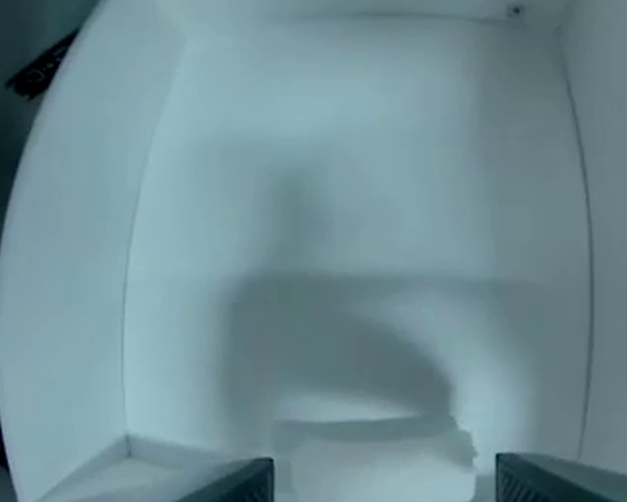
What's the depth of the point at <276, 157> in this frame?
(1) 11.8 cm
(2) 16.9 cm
(2)
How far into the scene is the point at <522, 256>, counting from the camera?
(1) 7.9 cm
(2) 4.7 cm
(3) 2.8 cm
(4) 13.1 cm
(4)
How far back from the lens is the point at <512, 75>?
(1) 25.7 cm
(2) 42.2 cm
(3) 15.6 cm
(3)
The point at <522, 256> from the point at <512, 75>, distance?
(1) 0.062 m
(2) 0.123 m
(2)
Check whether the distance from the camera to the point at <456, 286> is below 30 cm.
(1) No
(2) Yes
(2)
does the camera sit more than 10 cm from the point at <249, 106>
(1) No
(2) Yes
(2)
